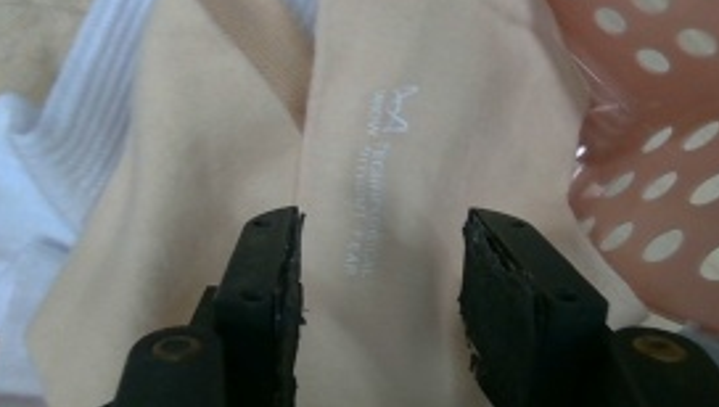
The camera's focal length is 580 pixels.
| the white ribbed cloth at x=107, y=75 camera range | 12.7 cm |
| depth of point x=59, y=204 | 12.3 cm |
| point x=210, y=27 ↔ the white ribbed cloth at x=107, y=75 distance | 3.1 cm |
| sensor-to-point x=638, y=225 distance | 13.1 cm |
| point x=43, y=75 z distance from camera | 13.4 cm |
